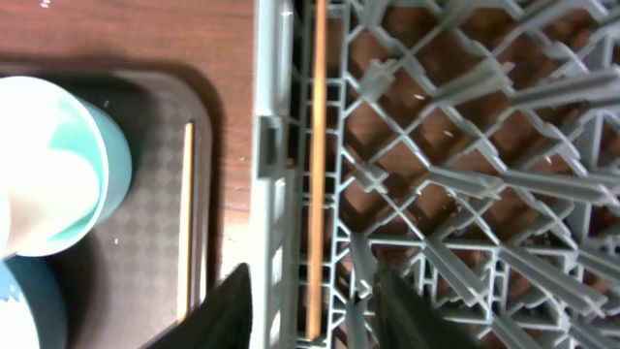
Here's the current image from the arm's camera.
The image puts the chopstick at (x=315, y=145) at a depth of 22 centimetres.
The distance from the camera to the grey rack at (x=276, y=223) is 17 centimetres.
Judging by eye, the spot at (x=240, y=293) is 8 centimetres from the camera.
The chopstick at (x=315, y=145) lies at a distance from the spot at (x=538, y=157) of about 16 centimetres.
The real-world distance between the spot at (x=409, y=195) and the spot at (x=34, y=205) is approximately 24 centimetres.
